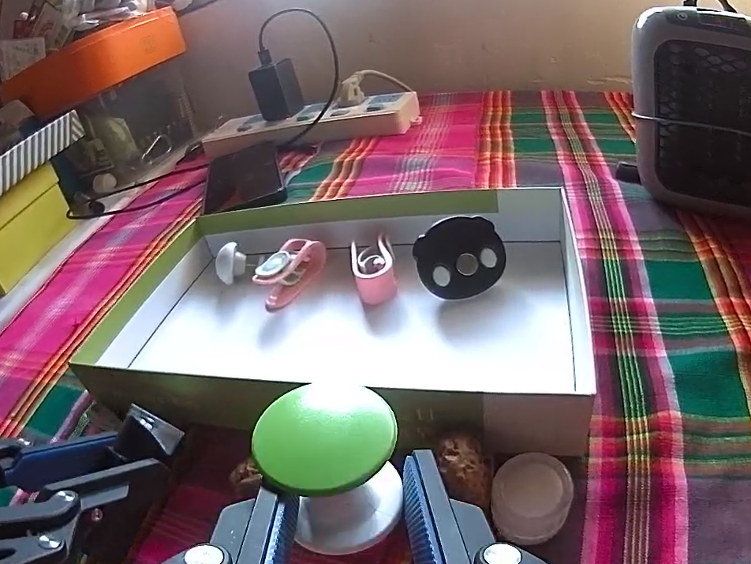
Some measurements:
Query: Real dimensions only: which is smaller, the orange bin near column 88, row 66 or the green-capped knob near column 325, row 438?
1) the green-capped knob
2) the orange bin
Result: 1
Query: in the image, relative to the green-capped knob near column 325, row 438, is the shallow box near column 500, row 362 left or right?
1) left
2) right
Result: 2
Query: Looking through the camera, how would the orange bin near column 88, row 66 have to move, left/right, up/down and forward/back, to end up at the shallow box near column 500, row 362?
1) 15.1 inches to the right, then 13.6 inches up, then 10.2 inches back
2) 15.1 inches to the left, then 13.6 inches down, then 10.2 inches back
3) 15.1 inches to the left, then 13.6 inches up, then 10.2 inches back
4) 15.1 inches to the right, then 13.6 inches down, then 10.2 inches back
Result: 4
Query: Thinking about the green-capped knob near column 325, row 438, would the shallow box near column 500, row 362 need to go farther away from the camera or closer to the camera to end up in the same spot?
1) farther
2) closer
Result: 2
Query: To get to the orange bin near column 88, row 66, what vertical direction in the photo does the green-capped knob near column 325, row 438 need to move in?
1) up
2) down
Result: 1
